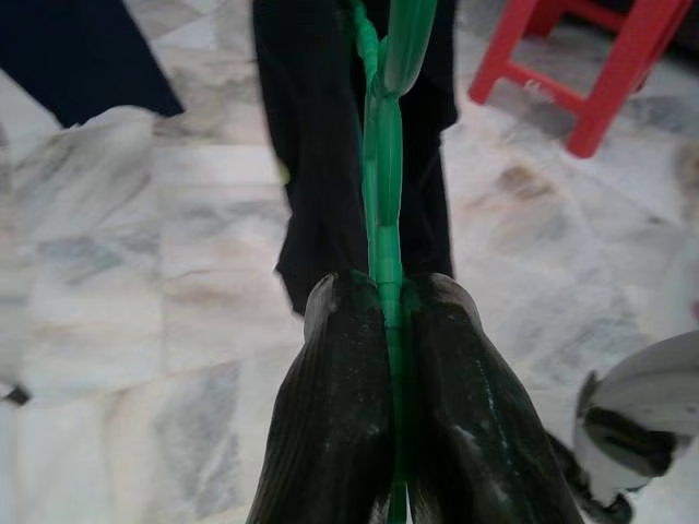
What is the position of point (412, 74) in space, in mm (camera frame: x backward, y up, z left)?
(-92, 39, -12)

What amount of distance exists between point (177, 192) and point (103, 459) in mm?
551

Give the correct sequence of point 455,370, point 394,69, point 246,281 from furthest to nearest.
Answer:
point 246,281 → point 394,69 → point 455,370

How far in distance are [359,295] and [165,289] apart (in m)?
0.90

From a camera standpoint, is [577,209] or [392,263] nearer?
[392,263]

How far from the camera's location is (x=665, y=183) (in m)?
1.01

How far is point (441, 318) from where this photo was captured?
7.0cm

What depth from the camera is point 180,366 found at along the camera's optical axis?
82.1 centimetres

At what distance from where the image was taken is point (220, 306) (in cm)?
87.0

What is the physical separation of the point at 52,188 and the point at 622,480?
1.17 m

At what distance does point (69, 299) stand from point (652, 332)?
1156 millimetres

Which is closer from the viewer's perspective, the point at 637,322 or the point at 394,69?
the point at 394,69

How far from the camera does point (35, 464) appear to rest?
0.76 meters

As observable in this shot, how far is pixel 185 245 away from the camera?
930 millimetres

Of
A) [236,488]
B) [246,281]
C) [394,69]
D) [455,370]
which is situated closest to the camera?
[455,370]

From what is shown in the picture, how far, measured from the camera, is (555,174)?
40.22 inches

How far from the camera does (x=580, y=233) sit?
95.0 centimetres

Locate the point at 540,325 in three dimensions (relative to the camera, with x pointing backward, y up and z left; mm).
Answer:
(-859, -127, -360)

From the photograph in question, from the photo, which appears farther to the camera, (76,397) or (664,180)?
(664,180)

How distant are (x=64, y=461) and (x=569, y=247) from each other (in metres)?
1.04

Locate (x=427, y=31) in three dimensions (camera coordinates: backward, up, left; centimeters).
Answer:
(-8.0, 4.2, -1.3)

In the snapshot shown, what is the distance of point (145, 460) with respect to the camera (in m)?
0.75

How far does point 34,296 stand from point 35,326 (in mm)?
67
